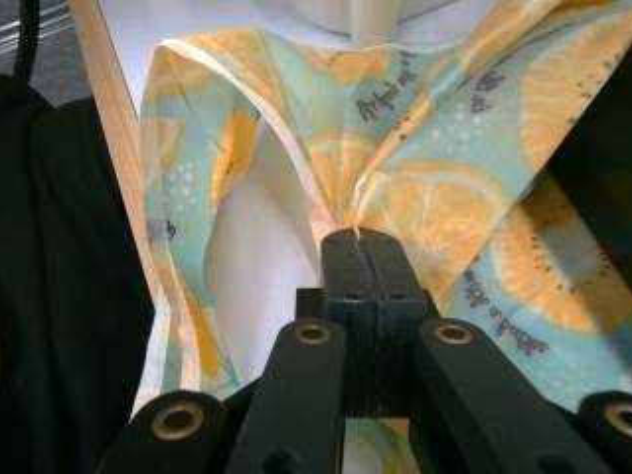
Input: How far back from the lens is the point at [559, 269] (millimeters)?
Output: Approximately 118 millimeters.
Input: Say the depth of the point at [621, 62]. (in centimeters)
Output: It's 9.2 centimeters away.
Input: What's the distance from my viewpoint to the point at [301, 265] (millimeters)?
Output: 115 millimeters, roughly.
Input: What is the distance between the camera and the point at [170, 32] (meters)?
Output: That's 0.164 meters.
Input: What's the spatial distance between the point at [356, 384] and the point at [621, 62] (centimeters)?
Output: My estimate is 8.9 centimeters.
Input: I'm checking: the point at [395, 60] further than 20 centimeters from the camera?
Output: nope
